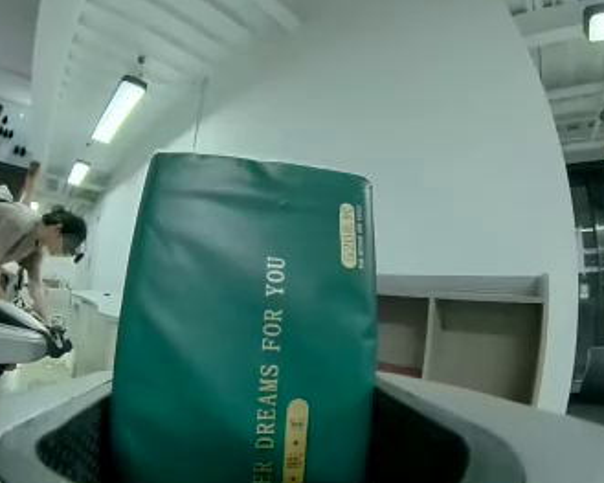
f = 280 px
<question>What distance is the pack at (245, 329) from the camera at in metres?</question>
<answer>0.091</answer>
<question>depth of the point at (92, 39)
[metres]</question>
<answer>1.517</answer>
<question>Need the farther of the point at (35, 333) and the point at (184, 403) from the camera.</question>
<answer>point at (35, 333)</answer>
